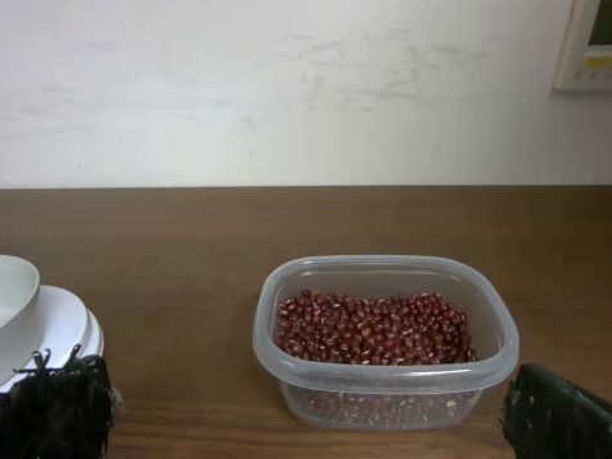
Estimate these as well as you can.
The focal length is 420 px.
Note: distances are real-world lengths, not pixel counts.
Operator: dist the spot at pixel (x=46, y=46) to the spot at pixel (x=151, y=247)? Roughly is fine.
Robot: Roughly 32 cm.
Operator: dist the spot at pixel (x=142, y=309) to the spot at pixel (x=270, y=151)? Roughly is fine.
Robot: Roughly 31 cm.
Operator: dist the spot at pixel (x=473, y=97) to the spot at pixel (x=315, y=318)? Roughly is fine.
Robot: Roughly 43 cm.
Operator: Need depth of the spot at pixel (x=12, y=244) from the camera. Roughly is fine.
Robot: Roughly 50 cm.
Operator: Say whether the spot at pixel (x=315, y=318) sits closer to the lens than the spot at pixel (x=142, y=309) does.
Robot: Yes.
Operator: Give me the difference in range between the spot at pixel (x=473, y=97) and the spot at pixel (x=151, y=247), the first being farther. Roughly is fine.
Robot: Roughly 8 cm.
